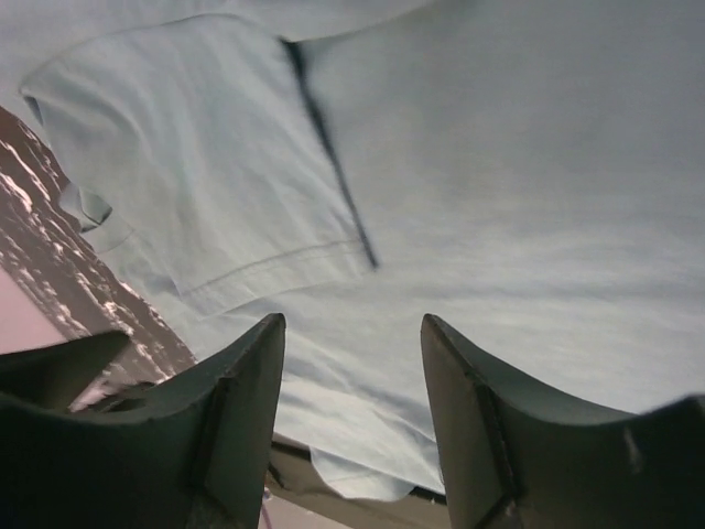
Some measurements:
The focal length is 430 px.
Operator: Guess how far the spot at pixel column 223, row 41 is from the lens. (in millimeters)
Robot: approximately 185 mm
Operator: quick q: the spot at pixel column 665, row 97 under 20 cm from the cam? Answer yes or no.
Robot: yes
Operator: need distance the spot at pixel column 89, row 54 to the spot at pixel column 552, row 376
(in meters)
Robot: approximately 0.301 m
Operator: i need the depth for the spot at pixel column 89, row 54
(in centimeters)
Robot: approximately 23.7 cm
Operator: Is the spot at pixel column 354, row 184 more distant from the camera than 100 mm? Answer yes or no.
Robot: yes
